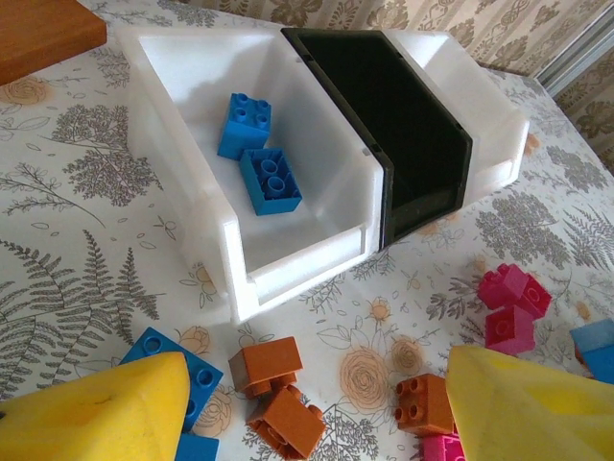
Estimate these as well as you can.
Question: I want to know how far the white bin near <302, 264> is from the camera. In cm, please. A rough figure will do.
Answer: 23 cm from the camera.

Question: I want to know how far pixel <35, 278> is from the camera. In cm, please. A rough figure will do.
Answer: 20 cm from the camera.

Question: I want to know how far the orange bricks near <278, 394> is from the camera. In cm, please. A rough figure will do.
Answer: 20 cm from the camera.

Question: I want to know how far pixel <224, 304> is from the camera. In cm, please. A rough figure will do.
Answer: 24 cm from the camera.

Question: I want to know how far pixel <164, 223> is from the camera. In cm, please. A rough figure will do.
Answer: 25 cm from the camera.

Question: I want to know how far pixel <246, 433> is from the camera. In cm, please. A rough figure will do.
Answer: 21 cm from the camera.

